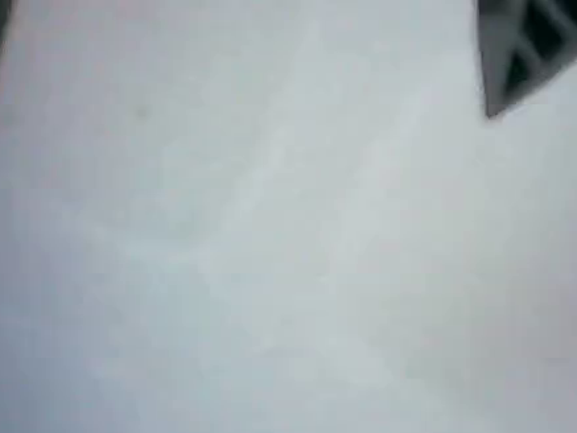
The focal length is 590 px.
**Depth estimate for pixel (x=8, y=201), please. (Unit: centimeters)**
20 cm

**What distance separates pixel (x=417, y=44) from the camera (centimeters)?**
23 cm

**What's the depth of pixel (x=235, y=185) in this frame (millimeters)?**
213 mm

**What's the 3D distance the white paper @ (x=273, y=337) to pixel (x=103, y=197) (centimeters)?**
8 cm

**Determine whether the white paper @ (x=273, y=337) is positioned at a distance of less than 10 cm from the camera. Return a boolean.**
False

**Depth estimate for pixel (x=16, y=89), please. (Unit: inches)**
8 in

